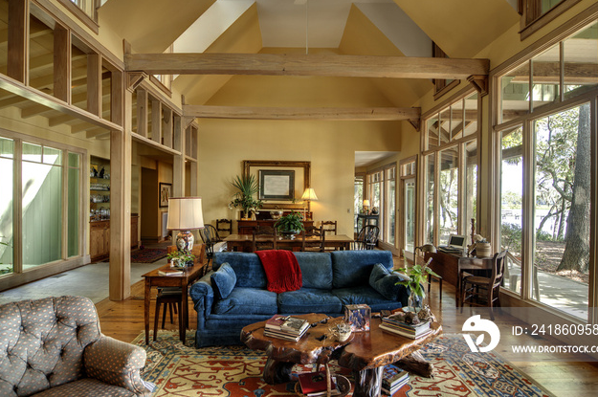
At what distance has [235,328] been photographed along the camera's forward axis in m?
3.31

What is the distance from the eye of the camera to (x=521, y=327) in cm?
390

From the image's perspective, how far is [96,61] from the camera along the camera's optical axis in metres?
4.10

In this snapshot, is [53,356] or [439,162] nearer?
[53,356]

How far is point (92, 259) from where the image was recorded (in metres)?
7.59

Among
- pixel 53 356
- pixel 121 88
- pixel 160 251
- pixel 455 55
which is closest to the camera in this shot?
pixel 53 356

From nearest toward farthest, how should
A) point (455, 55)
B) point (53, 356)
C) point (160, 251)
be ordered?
1. point (53, 356)
2. point (455, 55)
3. point (160, 251)

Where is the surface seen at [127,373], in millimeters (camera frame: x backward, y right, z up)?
(-1883, -957, -977)

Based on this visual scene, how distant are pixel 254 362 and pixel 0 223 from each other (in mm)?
5124

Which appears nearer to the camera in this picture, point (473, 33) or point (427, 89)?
point (473, 33)

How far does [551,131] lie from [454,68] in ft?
5.21

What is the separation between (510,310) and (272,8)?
270 inches

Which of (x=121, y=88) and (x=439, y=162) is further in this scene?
(x=439, y=162)

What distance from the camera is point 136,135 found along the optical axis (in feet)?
16.6

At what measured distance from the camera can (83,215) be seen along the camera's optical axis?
7.30 meters

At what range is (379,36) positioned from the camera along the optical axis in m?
6.87

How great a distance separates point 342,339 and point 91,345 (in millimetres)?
1613

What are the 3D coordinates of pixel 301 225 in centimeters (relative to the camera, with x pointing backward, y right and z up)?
(-619, 5, -49)

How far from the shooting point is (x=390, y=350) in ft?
7.58

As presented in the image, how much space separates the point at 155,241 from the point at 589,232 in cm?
1121

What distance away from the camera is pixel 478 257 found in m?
4.40

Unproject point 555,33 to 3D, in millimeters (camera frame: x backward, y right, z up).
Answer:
(-3580, 2678, 1732)

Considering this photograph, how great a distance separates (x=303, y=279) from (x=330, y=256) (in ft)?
1.47
